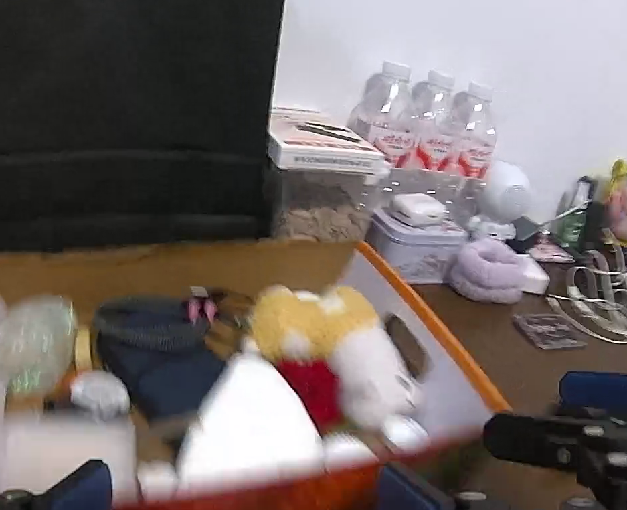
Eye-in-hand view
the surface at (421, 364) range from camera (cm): 35.8
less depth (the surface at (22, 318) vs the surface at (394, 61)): surface at (22, 318)
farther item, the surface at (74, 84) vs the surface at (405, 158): surface at (405, 158)
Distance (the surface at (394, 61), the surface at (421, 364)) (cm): 37.0
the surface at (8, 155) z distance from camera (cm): 37.0
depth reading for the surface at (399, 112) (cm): 56.3
